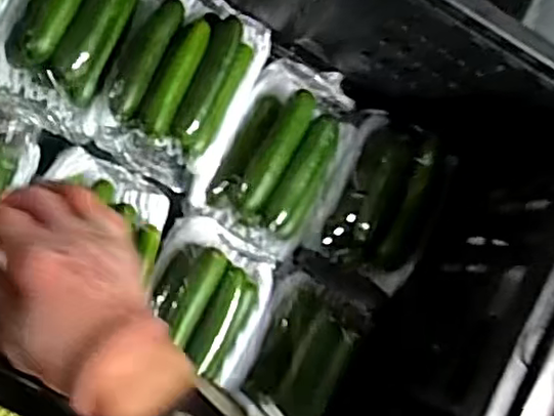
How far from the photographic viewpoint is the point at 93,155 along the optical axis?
603mm

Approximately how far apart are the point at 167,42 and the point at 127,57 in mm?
38

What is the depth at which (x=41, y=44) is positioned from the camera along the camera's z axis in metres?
0.544

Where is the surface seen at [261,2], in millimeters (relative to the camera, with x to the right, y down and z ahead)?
(-17, -194, 639)

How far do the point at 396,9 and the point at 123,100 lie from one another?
0.233m

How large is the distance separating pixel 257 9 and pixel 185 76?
0.379 ft

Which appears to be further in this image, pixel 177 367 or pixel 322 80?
pixel 322 80

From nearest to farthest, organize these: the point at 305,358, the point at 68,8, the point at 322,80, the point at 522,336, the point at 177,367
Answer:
the point at 177,367 → the point at 522,336 → the point at 68,8 → the point at 305,358 → the point at 322,80

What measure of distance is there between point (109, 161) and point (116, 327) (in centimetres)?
30.5

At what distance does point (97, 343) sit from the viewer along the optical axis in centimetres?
32.9

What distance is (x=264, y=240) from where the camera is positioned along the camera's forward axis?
0.643 m

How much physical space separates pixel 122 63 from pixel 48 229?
10.54 inches

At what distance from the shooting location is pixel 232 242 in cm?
62.7

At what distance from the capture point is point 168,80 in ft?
1.886

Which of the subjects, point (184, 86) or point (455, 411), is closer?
point (455, 411)

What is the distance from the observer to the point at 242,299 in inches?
23.49

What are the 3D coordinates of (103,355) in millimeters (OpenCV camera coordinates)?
(-89, 76, 329)

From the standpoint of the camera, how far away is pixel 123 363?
1.084ft

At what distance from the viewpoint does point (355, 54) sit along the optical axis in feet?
2.037

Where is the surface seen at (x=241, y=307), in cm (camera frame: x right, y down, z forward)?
(-3.4, 9.2, 60.3)

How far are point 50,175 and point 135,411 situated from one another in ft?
1.003

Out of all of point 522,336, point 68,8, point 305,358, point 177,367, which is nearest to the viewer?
point 177,367

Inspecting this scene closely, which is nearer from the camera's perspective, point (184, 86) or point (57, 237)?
point (57, 237)
